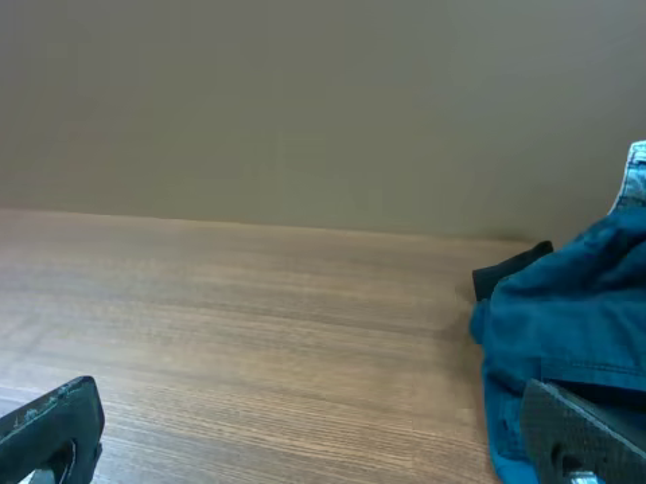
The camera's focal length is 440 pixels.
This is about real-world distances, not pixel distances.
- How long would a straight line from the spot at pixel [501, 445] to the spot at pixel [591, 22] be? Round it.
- around 0.44 meters
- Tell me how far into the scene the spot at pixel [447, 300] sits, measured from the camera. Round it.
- around 0.47 meters
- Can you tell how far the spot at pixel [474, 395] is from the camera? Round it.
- around 0.34 meters
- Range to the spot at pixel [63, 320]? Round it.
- around 0.45 meters
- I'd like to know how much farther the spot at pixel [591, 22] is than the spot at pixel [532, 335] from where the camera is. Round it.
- around 0.16 meters
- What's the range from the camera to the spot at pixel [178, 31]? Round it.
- around 0.56 meters
